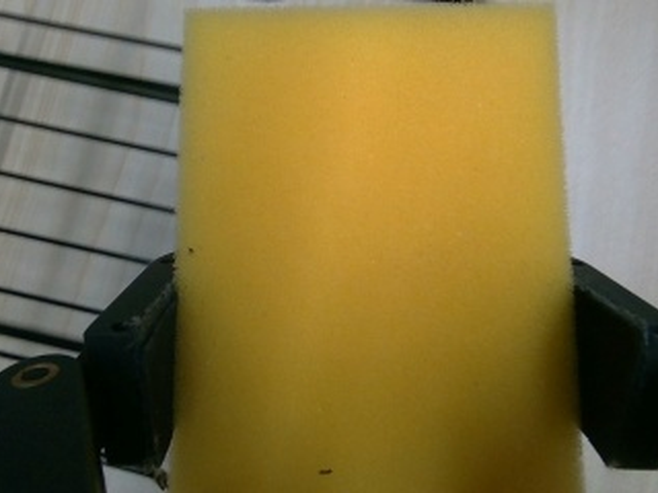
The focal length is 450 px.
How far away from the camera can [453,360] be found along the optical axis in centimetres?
7.6

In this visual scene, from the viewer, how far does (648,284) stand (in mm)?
171

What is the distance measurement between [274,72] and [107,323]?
5.0cm

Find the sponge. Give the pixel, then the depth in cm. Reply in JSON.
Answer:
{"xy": [373, 247], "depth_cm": 7.6}

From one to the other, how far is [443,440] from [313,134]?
5.7 centimetres

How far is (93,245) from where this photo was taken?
0.168 m

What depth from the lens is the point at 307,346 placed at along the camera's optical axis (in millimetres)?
75

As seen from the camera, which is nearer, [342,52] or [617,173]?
[342,52]

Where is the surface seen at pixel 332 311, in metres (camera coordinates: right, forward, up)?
(0.001, 0.076, -0.011)

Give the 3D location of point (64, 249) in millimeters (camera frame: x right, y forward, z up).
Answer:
(-100, 168, -1)

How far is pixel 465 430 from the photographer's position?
0.249ft

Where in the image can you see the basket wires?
[13, 175]

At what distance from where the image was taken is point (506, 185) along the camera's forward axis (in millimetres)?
79

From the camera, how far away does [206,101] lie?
0.079m

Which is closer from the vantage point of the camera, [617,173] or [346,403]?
[346,403]

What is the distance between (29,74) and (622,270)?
0.806ft

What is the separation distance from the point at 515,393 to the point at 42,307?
165 mm

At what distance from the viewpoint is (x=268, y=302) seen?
0.076 metres
